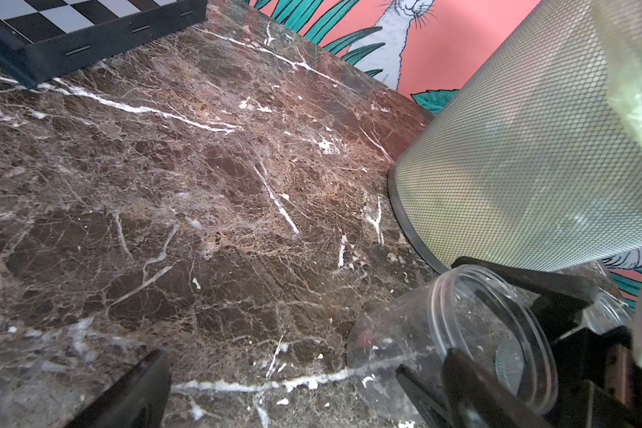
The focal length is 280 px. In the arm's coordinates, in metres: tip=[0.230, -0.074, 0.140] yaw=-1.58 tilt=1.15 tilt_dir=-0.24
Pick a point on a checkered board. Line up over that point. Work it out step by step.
Checkered board: pixel (50, 0)
Where the gripper would land: (214, 392)
Gap right in the picture ≈ -0.199 m
Gap up in the picture ≈ 0.266 m
Picture right, in the arm's axes = (cos(yaw), sin(yaw)) = (cos(-1.58), sin(-1.58)) = (-0.009, -1.000)
Picture up, in the arm's axes = (-sin(yaw), cos(yaw)) = (1.000, -0.009)
Move = gap right × picture right + gap up × picture up = -0.199 × (-0.009, -1.000) + 0.266 × (1.000, -0.009) = (0.268, 0.197) m
New position = tip + move = (0.230, -0.074) + (0.268, 0.197) = (0.498, 0.123) m
Length of the move = √(0.268² + 0.197²) = 0.333 m
Lined up before the move (within 0.02 m)? 0.333 ≥ 0.02, so no
